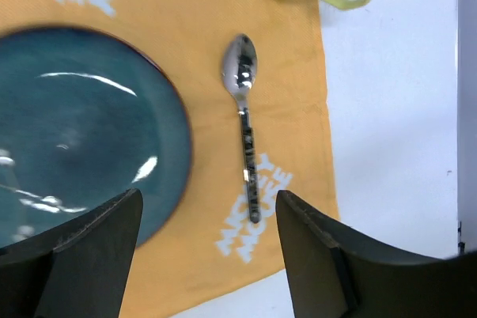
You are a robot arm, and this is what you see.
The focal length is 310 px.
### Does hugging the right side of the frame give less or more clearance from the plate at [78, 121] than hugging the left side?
more

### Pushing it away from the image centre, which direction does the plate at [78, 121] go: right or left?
left

